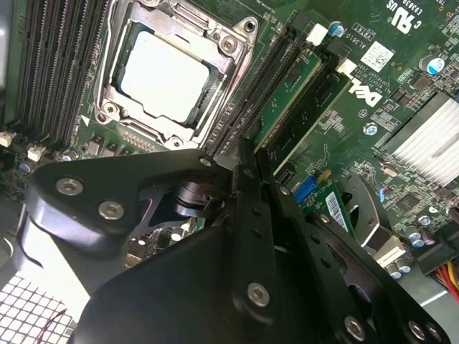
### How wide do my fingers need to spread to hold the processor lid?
That'd be about 43mm.

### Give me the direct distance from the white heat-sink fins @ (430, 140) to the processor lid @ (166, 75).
They're about 154mm apart.

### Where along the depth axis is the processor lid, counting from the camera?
Approximately 160mm.

